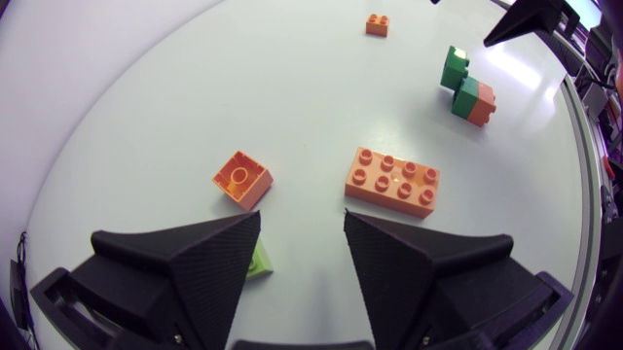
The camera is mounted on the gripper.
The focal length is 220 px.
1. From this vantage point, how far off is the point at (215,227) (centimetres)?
8.4cm
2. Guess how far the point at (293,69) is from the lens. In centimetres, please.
24.3cm
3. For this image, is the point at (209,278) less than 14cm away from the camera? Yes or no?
Yes
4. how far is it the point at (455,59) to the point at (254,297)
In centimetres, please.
25.6cm
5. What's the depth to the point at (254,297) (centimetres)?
12.7cm
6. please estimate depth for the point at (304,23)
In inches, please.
12.2in
